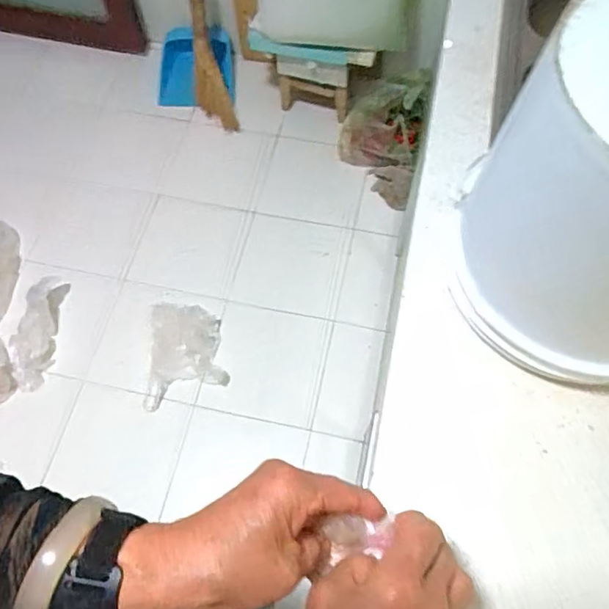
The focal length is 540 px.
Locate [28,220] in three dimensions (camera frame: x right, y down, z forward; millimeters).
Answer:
(-954, -291, 1858)

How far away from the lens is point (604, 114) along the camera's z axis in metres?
0.43

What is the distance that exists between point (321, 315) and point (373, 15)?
32.09 inches

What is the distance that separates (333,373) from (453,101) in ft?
2.77

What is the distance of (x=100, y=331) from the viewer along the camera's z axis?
1.47 metres

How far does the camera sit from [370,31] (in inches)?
57.72

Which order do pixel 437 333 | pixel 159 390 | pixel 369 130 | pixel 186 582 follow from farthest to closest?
1. pixel 369 130
2. pixel 159 390
3. pixel 437 333
4. pixel 186 582

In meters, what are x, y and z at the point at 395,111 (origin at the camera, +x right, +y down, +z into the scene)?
(0.273, -0.577, 1.602)

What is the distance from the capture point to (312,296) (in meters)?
1.52

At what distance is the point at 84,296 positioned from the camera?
5.030ft

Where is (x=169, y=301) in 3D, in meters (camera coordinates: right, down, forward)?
(-0.376, -0.009, 1.497)

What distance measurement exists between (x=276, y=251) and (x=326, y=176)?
1.001 ft

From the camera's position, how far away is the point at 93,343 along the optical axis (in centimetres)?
145.9

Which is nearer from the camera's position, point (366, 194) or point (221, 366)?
point (221, 366)

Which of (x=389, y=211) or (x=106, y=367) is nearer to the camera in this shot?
(x=106, y=367)

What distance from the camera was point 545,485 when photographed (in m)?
0.49

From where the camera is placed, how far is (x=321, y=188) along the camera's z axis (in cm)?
169.7

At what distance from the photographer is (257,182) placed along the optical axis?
1731 millimetres

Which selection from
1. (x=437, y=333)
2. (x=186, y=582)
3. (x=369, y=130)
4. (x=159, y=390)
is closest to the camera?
(x=186, y=582)

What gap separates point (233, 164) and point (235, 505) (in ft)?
5.19

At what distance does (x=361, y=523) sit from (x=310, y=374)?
1038mm

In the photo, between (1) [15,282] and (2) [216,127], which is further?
(2) [216,127]

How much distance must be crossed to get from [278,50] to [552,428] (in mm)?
1355
